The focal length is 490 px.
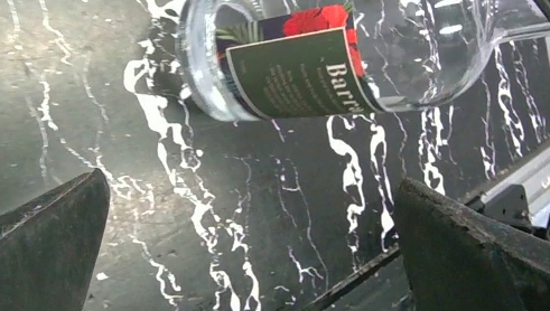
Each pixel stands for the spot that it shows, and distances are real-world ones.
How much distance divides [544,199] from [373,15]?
1.688 ft

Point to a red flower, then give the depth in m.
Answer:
(317, 20), 0.218 m

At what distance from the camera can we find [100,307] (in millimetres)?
290

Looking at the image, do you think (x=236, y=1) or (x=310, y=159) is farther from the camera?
(x=310, y=159)

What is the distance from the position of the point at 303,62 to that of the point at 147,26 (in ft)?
0.417

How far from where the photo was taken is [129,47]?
296 mm

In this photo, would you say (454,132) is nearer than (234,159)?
No

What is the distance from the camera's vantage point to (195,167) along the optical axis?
326 millimetres

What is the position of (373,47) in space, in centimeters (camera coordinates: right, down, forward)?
(4.3, -4.7, 21.0)

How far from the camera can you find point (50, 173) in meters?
0.271

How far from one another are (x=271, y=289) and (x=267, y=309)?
0.048ft

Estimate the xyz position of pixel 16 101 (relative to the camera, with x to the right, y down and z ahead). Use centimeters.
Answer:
(-14.3, -3.0, 25.9)

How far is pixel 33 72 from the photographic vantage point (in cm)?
26.3

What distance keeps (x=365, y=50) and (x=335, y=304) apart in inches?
10.17

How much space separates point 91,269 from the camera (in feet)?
0.458

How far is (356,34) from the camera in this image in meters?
0.210

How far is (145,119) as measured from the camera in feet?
0.995

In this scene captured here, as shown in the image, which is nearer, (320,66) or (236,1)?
(320,66)
